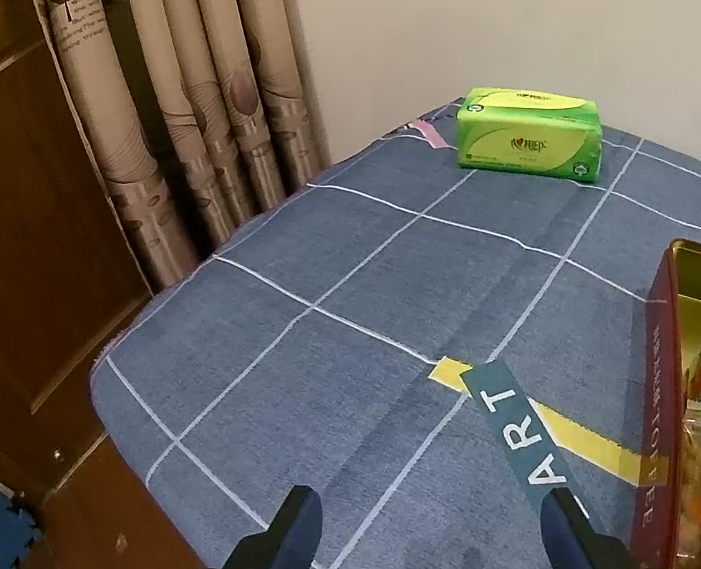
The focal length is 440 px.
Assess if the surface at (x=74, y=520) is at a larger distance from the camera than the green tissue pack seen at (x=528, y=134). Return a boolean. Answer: True
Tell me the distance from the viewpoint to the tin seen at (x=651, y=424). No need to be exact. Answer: Roughly 17 cm
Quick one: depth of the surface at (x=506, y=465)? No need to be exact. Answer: Roughly 19 cm
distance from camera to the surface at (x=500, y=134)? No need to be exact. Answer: Roughly 37 cm
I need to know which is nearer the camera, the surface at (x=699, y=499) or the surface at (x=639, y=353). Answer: The surface at (x=699, y=499)
